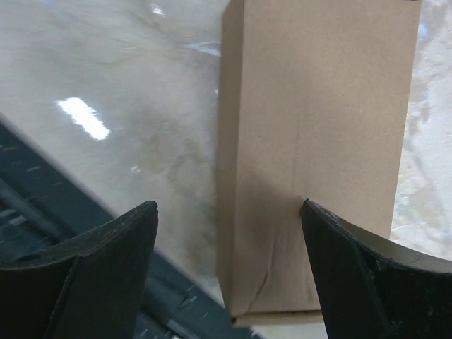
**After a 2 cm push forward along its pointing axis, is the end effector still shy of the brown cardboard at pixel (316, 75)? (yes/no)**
Yes.

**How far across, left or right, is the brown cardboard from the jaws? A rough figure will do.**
4 cm right.

